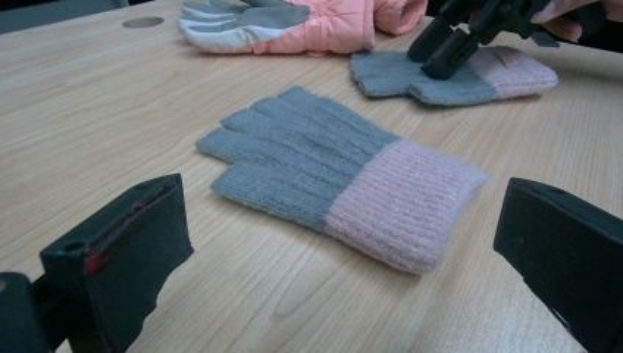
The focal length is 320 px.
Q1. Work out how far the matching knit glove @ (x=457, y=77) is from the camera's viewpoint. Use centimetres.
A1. 27

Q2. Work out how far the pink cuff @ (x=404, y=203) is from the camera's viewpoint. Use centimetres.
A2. 15

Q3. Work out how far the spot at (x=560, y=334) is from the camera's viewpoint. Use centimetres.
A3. 12

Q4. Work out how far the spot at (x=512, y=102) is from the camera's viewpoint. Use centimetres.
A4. 26

